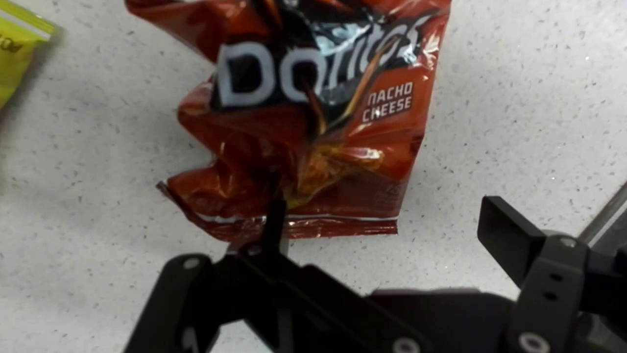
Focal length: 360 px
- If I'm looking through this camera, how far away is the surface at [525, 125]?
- about 18.8 cm
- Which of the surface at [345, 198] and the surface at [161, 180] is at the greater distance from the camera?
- the surface at [161, 180]
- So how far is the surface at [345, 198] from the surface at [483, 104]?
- about 9.0 cm
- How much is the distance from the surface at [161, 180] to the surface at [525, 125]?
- about 19.6 cm
